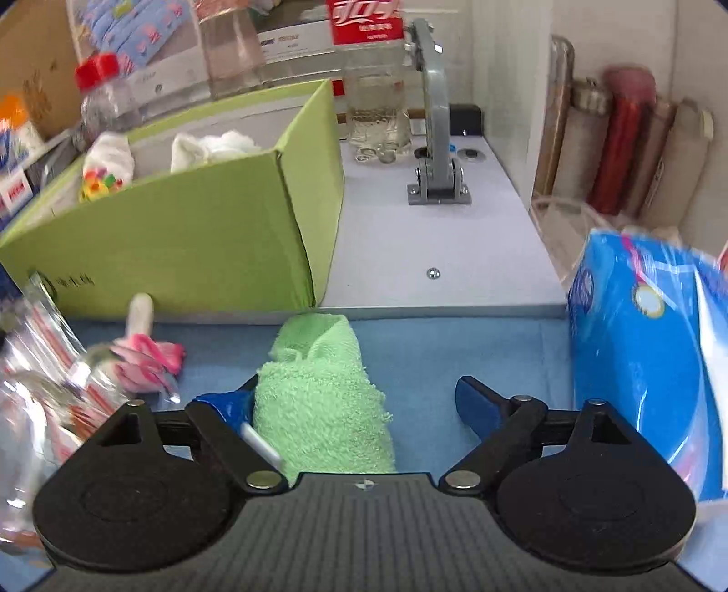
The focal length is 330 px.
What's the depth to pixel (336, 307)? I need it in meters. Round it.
roughly 0.18 m
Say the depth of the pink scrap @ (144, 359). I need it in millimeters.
roughly 146 mm
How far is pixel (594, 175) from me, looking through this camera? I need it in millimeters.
roughly 373 mm
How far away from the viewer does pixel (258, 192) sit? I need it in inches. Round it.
roughly 5 in
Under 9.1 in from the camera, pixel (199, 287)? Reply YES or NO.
YES
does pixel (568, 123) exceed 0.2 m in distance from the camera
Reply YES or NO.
YES
